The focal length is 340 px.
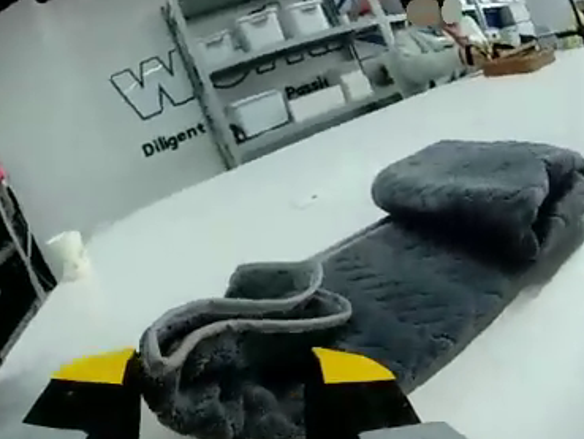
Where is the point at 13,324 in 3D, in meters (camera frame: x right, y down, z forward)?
(-1.740, 0.722, 1.532)

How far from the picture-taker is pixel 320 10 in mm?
2088

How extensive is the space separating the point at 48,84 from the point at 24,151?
55.6 cm

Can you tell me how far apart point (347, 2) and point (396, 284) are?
10.829 feet

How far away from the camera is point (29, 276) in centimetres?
194.2

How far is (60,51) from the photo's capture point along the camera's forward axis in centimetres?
189.0

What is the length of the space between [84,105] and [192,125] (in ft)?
2.884

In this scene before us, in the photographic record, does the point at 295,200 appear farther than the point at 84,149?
No

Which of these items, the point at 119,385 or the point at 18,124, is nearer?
the point at 119,385

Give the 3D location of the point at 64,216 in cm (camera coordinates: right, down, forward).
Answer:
(-170.4, -1.0, 211.3)

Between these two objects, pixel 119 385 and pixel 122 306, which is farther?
pixel 122 306

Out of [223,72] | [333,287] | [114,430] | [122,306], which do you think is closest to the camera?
[114,430]

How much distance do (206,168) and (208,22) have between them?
3.951ft

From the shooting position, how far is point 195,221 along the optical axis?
2.031ft

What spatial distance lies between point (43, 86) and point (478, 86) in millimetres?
2734

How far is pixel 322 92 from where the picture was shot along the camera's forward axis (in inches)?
95.68

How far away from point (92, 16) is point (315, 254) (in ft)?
9.184

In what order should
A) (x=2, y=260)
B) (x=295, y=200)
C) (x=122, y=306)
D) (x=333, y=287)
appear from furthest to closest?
(x=2, y=260)
(x=295, y=200)
(x=122, y=306)
(x=333, y=287)

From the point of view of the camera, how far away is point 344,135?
3.027 ft

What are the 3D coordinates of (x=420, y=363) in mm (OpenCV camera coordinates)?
(74, 77, 163)

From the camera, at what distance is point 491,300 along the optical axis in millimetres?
182

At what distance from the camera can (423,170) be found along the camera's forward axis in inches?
11.77

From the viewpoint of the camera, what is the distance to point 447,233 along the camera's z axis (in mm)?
249
